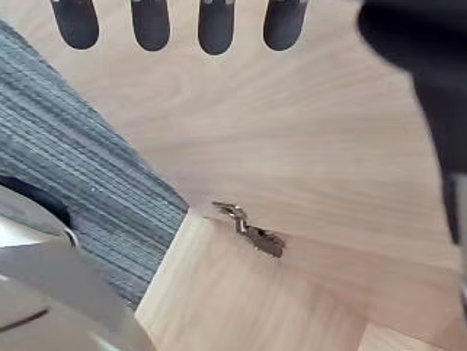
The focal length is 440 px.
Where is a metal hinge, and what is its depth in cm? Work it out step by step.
Location: (253, 233)
Edge pixels: (214, 201), (281, 252)
Size in pixels = √((281 - 214)² + (252 - 201)²) = 84 px
True size ≈ 10.5 cm
Distance = focal length · true size / size in pixels = 440 · 10.5 / 84 = 55.0 cm
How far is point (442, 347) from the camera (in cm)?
61.6
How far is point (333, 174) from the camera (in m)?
0.311
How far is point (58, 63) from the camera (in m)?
0.519
